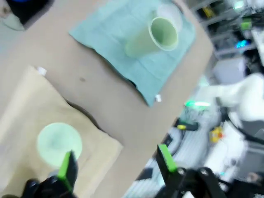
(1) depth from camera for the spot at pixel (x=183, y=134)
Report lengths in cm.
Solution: It's 78.5 cm away.
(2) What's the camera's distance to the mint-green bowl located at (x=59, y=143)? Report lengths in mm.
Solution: 372 mm, roughly.
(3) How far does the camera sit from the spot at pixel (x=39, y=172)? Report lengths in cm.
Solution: Roughly 34.5 cm.
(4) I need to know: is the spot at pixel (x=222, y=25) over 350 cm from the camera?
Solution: no
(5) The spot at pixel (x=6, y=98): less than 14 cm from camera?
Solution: no
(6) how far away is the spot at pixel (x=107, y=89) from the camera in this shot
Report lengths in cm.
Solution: Roughly 44.2 cm from the viewpoint.
